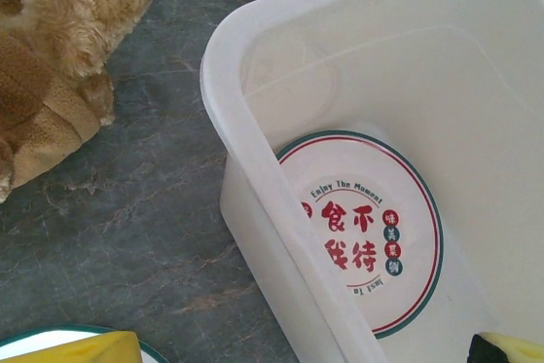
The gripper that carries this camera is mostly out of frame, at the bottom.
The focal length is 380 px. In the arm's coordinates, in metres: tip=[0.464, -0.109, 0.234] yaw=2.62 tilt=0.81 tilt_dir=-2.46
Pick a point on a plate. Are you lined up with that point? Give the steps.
Plate: pixel (368, 201)
Spot straight below the gripper: (204, 337)
Offset right in the picture ≈ 0.138 m
Offset up in the picture ≈ 0.115 m
Picture right, in the arm's axes = (cos(yaw), sin(yaw)) = (cos(2.62), sin(2.62)) = (-0.867, 0.498)
Picture up, in the arm's axes = (-sin(yaw), cos(yaw)) = (-0.498, -0.867)
Move = offset right × picture right + offset up × picture up = 0.138 × (-0.867, 0.498) + 0.115 × (-0.498, -0.867) = (-0.177, -0.031) m
Target = tip + move = (0.464, -0.109) + (-0.177, -0.031) = (0.287, -0.140) m
Length of the move = √((-0.177)² + (-0.031)²) = 0.180 m
Lined up (within 0.02 m)? 0.180 ≥ 0.02, so no
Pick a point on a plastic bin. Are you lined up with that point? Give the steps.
Plastic bin: pixel (476, 74)
Spot straight below the gripper: (204, 337)
Offset right in the picture ≈ 0.176 m
Offset up in the picture ≈ 0.186 m
Picture right, in the arm's axes = (cos(yaw), sin(yaw)) = (cos(2.62), sin(2.62)) = (-0.867, 0.498)
Picture up, in the arm's axes = (-sin(yaw), cos(yaw)) = (-0.498, -0.867)
Move = offset right × picture right + offset up × picture up = 0.176 × (-0.867, 0.498) + 0.186 × (-0.498, -0.867) = (-0.245, -0.074) m
Target = tip + move = (0.464, -0.109) + (-0.245, -0.074) = (0.219, -0.183) m
Length of the move = √((-0.245)² + (-0.074)²) = 0.256 m
Lined up (within 0.02 m)? 0.256 ≥ 0.02, so no
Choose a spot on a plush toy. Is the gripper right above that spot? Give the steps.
Plush toy: pixel (56, 28)
Spot straight below the gripper: (204, 337)
Offset right in the picture ≈ -0.104 m
Offset up in the picture ≈ 0.171 m
Picture right, in the arm's axes = (cos(yaw), sin(yaw)) = (cos(2.62), sin(2.62)) = (-0.867, 0.498)
Picture up, in the arm's axes = (-sin(yaw), cos(yaw)) = (-0.498, -0.867)
Move = offset right × picture right + offset up × picture up = -0.104 × (-0.867, 0.498) + 0.171 × (-0.498, -0.867) = (0.005, -0.200) m
Target = tip + move = (0.464, -0.109) + (0.005, -0.200) = (0.469, -0.309) m
Length of the move = √(0.005² + (-0.200)²) = 0.200 m
Lined up (within 0.02 m)? 0.200 ≥ 0.02, so no
